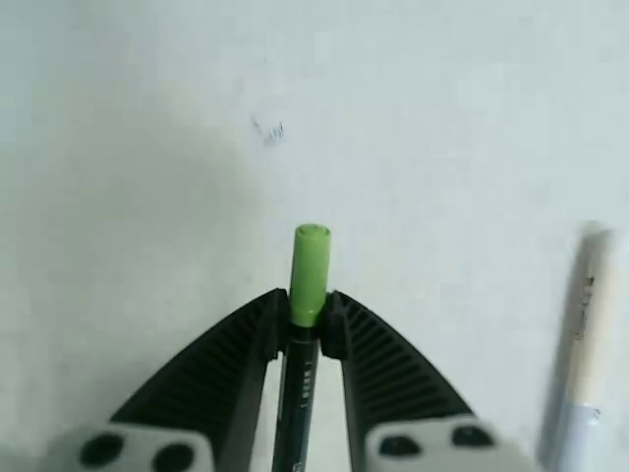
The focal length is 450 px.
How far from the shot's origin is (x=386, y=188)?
189 mm

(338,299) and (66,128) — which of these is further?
(66,128)

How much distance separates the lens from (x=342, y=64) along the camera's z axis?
0.602 ft

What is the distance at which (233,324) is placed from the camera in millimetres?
114

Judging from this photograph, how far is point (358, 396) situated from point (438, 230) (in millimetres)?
112

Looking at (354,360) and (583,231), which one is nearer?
(354,360)

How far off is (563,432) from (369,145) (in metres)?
0.15

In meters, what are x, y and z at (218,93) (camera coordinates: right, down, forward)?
(-0.038, -0.057, 0.189)

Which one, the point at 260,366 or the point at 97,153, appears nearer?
the point at 260,366

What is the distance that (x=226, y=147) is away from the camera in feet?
0.63

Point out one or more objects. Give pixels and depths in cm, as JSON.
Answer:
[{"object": "green-capped pen", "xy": [310, 266], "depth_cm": 12.6}, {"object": "white pen", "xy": [589, 325], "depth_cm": 18.6}]

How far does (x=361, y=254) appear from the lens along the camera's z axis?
192 millimetres

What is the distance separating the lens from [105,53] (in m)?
0.19

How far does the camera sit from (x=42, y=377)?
0.21 metres

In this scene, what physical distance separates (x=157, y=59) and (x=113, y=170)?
0.169 feet

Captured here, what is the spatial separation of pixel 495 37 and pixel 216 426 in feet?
0.57

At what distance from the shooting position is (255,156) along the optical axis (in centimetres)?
19.2

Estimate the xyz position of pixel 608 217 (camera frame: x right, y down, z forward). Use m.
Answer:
(0.122, -0.005, 0.182)
